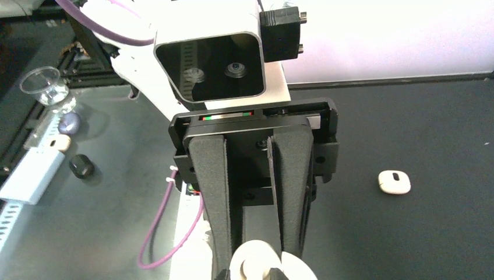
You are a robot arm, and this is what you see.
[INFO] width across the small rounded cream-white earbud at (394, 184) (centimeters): 6
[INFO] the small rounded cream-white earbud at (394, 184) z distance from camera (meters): 0.47
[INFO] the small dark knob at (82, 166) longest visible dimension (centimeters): 6
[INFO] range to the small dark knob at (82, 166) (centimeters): 54
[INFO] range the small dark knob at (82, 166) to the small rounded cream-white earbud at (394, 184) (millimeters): 636
